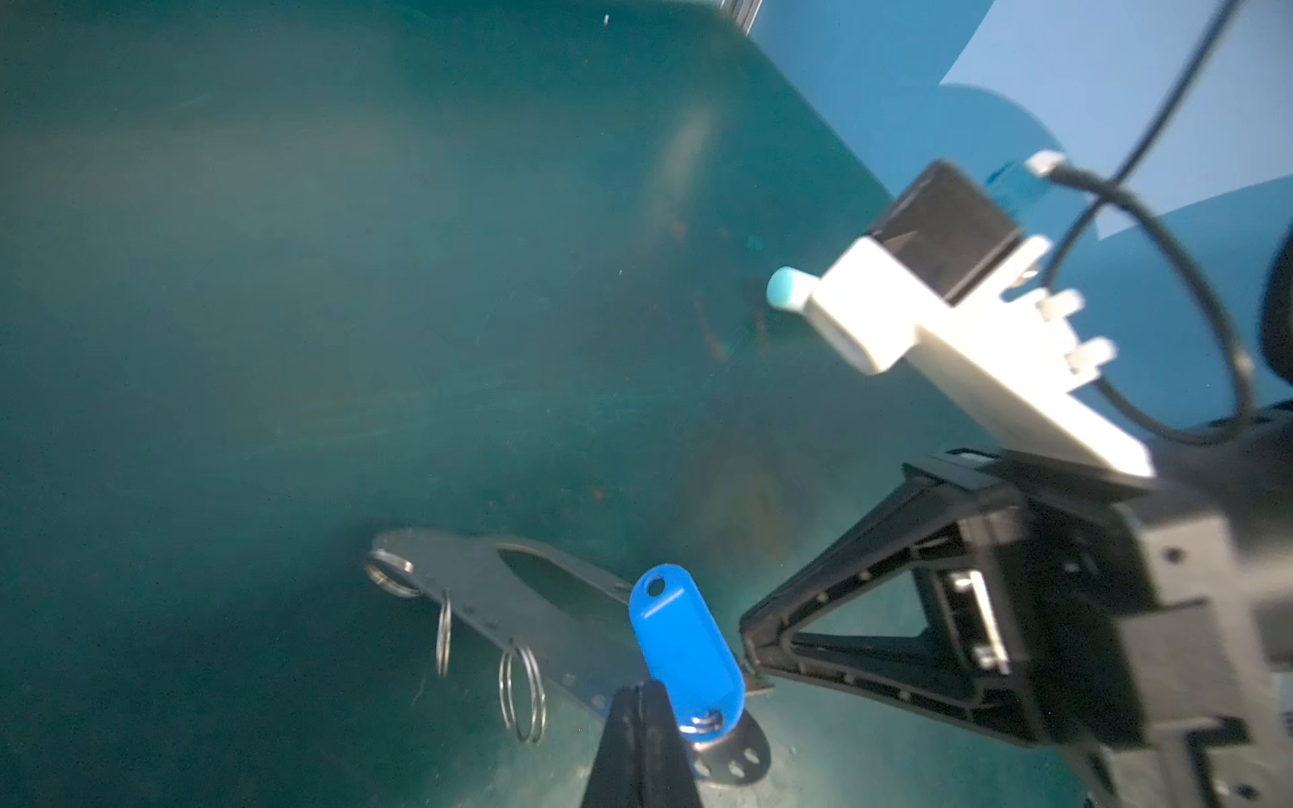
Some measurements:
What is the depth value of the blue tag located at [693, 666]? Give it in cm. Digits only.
11.7
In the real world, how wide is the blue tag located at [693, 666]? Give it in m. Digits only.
0.021
